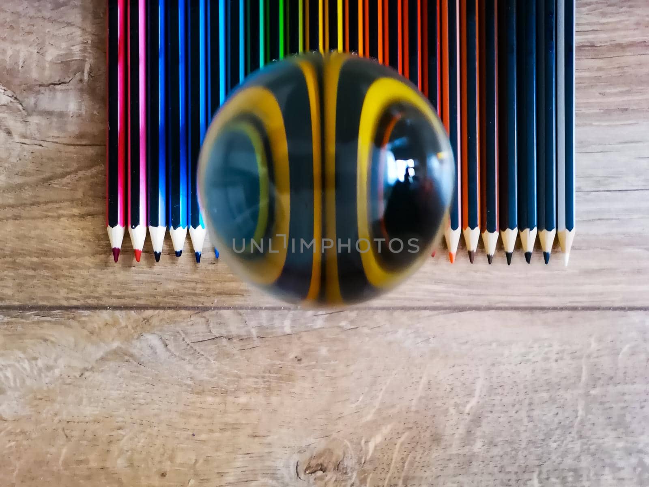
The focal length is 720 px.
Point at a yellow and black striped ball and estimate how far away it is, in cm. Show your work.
Location: (325, 178)
Opposite edges: (204, 211), (450, 147)
Size in pixels = sqrt((450 - 204)**2 + (211 - 147)**2) = 254 px
Actual size ~ 7.9 cm
Distance = focal length * actual size / size in pixels = 720 * 7.9 / 254 = 22.4 cm
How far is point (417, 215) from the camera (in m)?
0.227
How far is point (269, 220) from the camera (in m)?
0.221
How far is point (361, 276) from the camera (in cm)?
23.0
